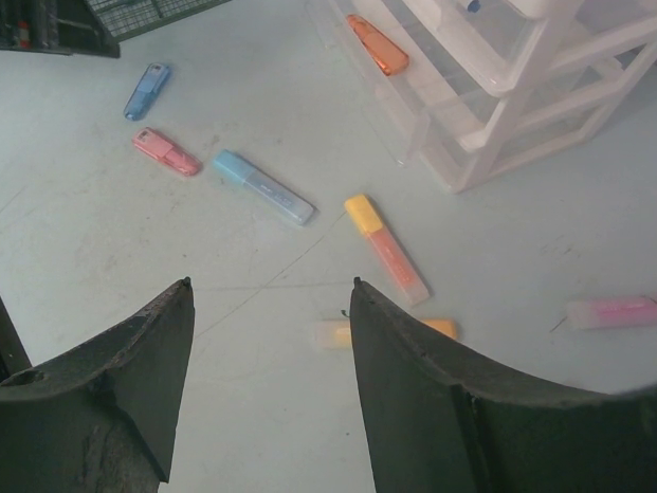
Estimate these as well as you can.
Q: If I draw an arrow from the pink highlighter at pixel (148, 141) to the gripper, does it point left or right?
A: right
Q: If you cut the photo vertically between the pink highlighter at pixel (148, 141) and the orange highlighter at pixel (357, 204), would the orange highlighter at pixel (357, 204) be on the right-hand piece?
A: yes
